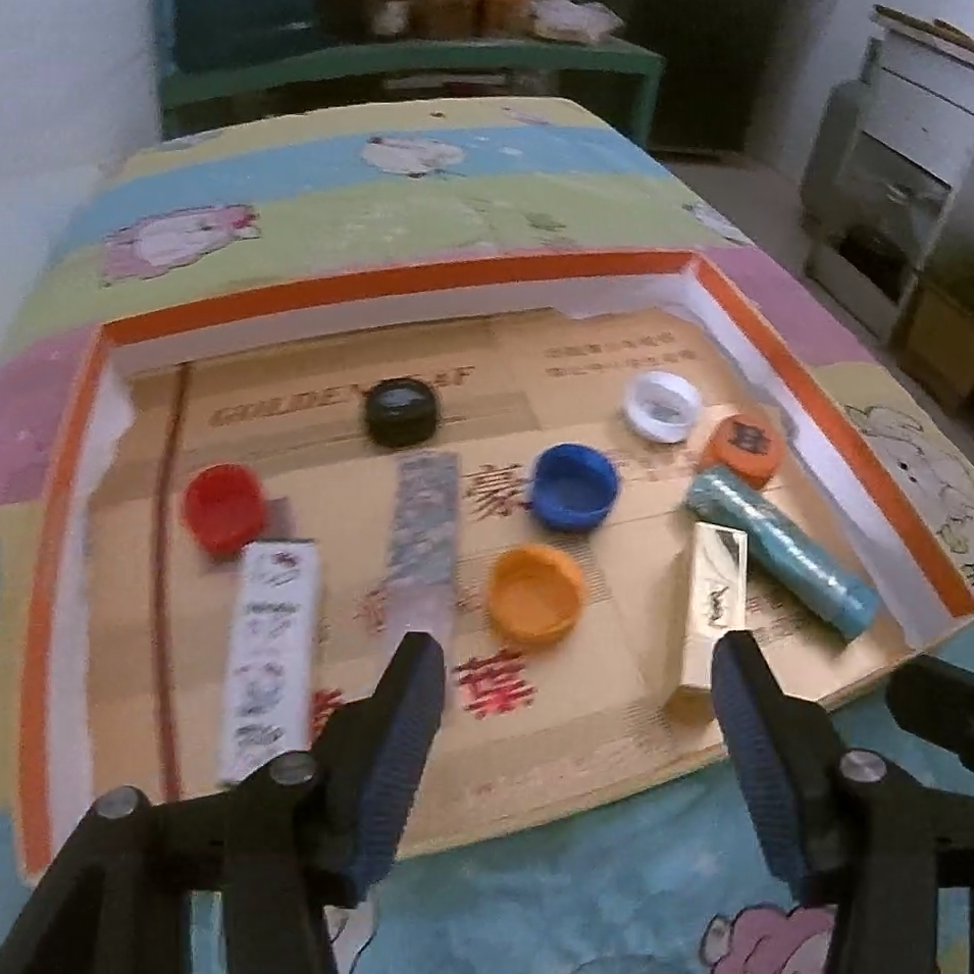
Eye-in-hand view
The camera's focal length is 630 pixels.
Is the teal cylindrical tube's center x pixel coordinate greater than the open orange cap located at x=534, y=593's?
yes
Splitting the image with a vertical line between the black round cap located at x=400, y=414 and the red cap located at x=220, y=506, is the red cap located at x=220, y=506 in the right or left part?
left
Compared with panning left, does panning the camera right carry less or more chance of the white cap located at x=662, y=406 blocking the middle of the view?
more
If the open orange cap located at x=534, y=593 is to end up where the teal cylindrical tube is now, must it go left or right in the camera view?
right
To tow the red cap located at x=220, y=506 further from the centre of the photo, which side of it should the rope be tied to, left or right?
left
